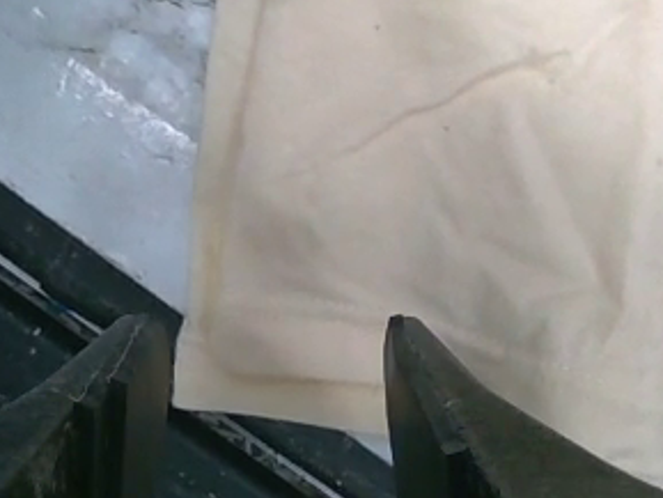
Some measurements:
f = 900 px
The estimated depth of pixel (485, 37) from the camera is 0.179 m.
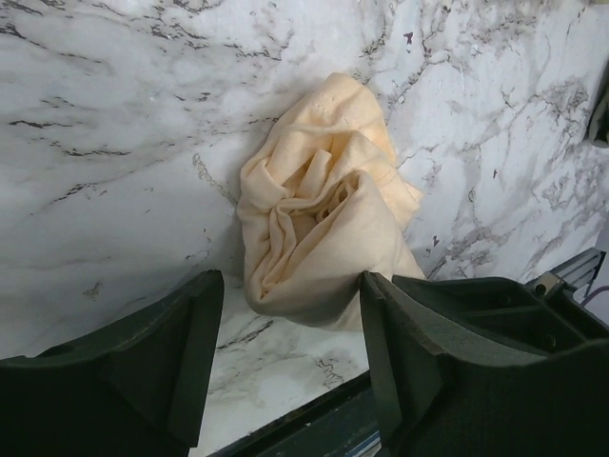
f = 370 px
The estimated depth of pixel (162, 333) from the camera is 0.090 m.
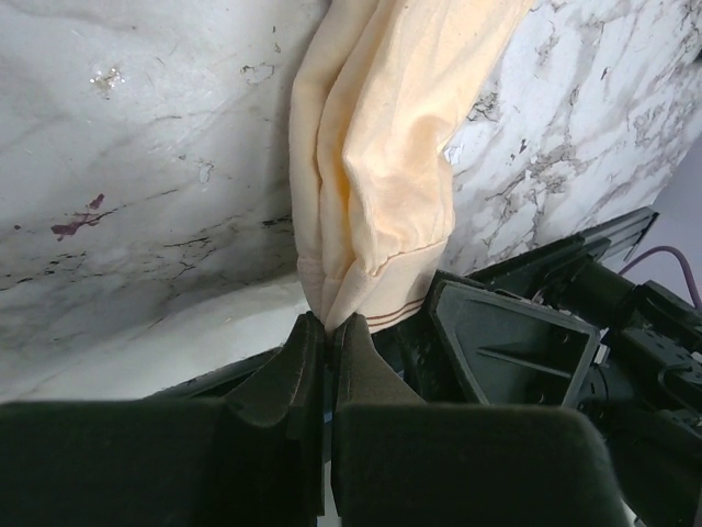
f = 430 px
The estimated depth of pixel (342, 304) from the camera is 0.130 m.
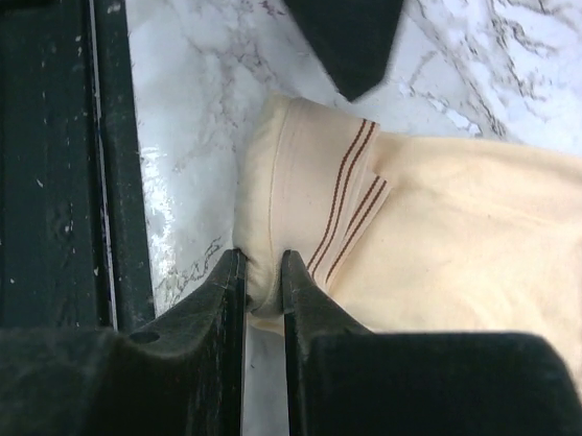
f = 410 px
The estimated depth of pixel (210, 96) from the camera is 0.199 m.
